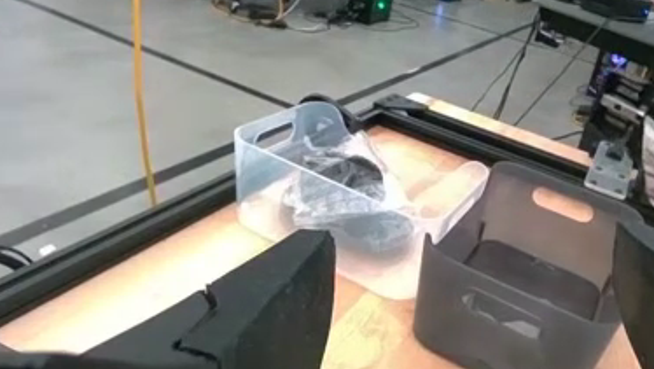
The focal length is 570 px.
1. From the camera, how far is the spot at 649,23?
112.7 cm
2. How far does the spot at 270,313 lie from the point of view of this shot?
7.5 cm
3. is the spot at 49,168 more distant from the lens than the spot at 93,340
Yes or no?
yes
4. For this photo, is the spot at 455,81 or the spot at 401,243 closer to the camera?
the spot at 401,243
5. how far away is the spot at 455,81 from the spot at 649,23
263.7 cm
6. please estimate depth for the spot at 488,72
402.0 cm
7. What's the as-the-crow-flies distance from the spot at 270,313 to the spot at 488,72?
420.8 cm
